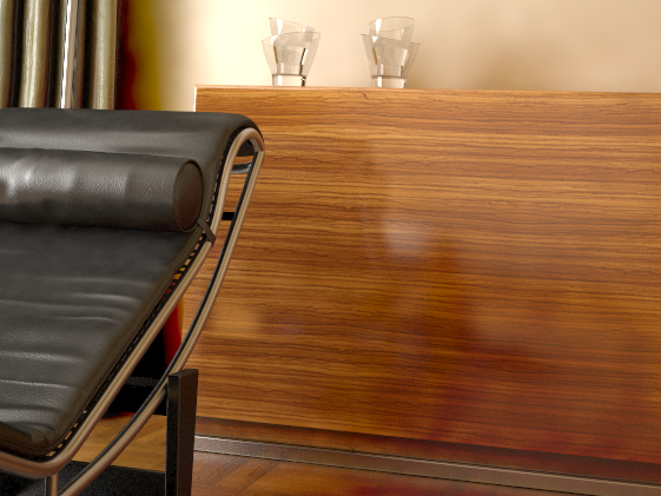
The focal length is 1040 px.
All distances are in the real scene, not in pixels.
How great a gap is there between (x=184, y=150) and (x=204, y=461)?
2.98 feet

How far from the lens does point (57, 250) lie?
1.88 metres

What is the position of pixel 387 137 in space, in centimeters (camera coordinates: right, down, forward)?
(13, -26, 246)

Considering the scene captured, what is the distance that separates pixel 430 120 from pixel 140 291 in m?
0.94

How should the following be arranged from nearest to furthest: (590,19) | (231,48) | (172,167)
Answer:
(172,167), (590,19), (231,48)

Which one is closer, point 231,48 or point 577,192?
point 577,192

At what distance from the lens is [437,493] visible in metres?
2.36

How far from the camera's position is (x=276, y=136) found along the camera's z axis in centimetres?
253

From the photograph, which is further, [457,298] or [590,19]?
[590,19]

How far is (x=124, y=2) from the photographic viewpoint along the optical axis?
3.12 metres

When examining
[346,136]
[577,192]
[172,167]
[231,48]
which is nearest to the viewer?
[172,167]

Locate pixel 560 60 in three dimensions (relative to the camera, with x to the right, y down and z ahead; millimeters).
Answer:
(622, -504, 2755)

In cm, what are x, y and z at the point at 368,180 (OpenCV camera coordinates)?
(9, -16, 247)

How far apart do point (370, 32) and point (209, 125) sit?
75cm

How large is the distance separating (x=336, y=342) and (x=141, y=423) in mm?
871

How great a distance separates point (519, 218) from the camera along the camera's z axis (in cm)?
237

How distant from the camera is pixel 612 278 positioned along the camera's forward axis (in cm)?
232

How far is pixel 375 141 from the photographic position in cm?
246

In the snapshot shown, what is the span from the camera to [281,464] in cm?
255

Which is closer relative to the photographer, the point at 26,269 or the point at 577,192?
the point at 26,269

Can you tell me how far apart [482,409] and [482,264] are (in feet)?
1.07

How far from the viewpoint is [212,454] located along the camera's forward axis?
8.60 feet

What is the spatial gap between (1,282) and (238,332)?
0.85 metres
